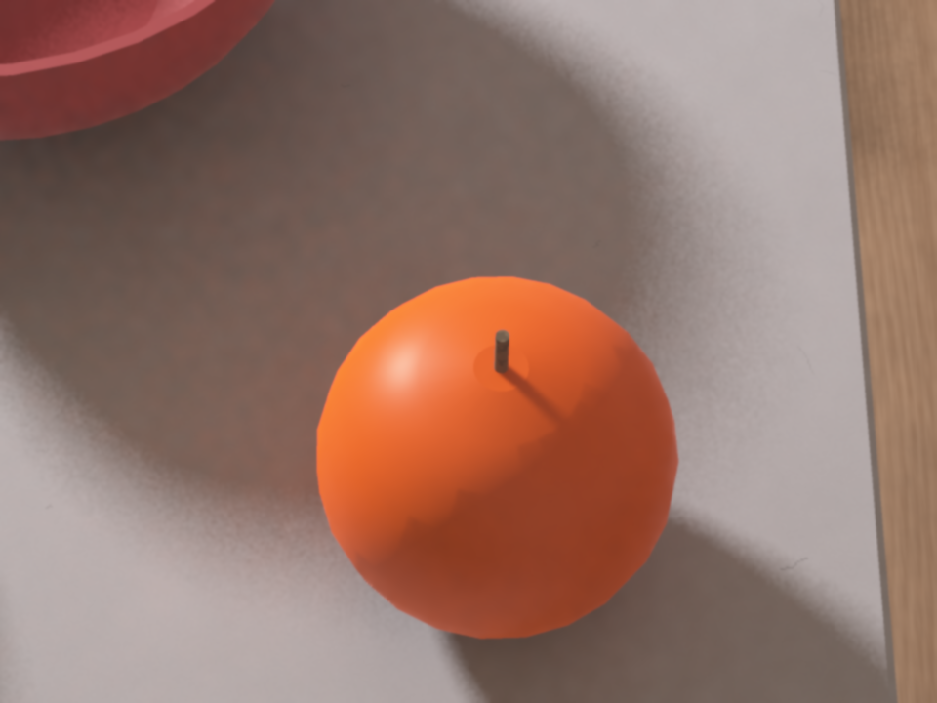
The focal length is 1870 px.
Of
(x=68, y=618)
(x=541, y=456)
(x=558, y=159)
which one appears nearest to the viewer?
(x=541, y=456)

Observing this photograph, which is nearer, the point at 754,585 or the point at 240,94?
the point at 754,585

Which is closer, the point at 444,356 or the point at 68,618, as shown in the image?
the point at 444,356

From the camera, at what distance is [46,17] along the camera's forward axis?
0.450 m

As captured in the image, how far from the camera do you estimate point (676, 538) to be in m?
0.380

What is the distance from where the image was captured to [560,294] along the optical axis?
1.138ft

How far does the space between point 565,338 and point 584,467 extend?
2.4 cm

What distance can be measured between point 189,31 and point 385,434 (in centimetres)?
10.7

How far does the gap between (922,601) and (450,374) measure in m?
1.095

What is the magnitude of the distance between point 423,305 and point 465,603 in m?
0.055

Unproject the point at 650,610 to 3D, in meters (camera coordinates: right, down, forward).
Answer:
(0.036, 0.051, 0.371)

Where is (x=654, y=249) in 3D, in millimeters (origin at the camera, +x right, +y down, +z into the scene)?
(42, -23, 420)

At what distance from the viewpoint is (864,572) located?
0.376m

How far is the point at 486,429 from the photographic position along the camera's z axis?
0.323 m

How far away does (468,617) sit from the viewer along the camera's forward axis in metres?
0.336

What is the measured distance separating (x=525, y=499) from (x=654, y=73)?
160 millimetres

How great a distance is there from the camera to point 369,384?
0.334 m

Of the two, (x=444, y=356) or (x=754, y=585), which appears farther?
(x=754, y=585)

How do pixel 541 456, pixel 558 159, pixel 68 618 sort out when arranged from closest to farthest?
1. pixel 541 456
2. pixel 68 618
3. pixel 558 159

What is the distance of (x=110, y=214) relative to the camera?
0.423 metres

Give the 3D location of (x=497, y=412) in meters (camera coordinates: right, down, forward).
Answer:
(0.005, 0.011, 0.324)

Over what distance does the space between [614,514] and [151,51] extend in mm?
138

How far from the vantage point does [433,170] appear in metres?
0.431
